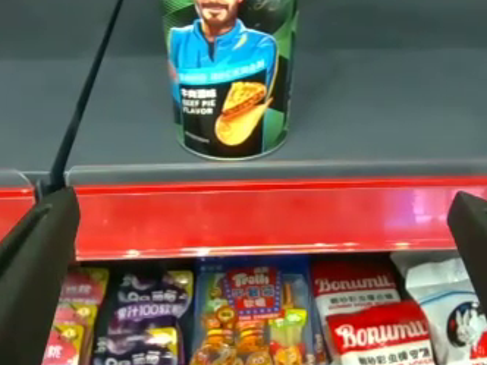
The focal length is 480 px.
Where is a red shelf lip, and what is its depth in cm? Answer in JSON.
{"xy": [148, 220], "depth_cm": 23.4}
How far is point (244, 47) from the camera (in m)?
0.204
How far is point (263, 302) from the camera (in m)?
0.623
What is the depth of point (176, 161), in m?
0.238
